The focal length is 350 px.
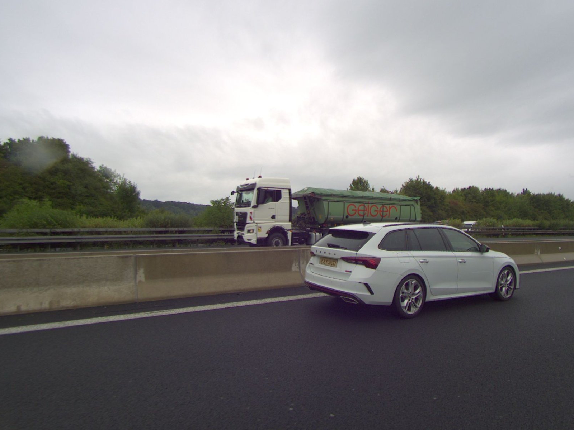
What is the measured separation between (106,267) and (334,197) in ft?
49.1

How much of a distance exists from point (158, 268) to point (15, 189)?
40148 mm

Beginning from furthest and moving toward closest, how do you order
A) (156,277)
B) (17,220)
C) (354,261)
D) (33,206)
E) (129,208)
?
(129,208), (33,206), (17,220), (156,277), (354,261)

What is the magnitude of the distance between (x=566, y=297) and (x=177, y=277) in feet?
24.9

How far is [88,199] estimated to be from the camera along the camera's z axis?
4190cm

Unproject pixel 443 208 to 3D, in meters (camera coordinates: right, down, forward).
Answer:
(32.35, -1.23, 72.59)

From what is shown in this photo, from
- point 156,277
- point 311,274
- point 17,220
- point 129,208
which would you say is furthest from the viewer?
point 129,208

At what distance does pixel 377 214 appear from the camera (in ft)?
68.2

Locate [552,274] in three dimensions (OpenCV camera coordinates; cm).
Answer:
(740, 160, 980)

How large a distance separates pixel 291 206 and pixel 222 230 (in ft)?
27.1

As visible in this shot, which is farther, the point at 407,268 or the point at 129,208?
the point at 129,208

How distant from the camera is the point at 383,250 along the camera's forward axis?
5.34 m

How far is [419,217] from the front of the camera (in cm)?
2261

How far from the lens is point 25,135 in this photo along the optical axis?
47291 millimetres

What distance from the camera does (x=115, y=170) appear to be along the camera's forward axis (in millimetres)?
58389

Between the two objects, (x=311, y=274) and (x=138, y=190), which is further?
(x=138, y=190)

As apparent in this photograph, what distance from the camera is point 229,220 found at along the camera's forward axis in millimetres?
23618

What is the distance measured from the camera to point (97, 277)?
615 centimetres

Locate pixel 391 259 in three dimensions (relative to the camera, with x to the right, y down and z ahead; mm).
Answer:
(1575, 651, 5329)

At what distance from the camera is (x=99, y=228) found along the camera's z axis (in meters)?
20.8

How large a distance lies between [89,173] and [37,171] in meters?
7.03

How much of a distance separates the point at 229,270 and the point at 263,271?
2.26 m

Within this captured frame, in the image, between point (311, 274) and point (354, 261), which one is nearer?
point (311, 274)
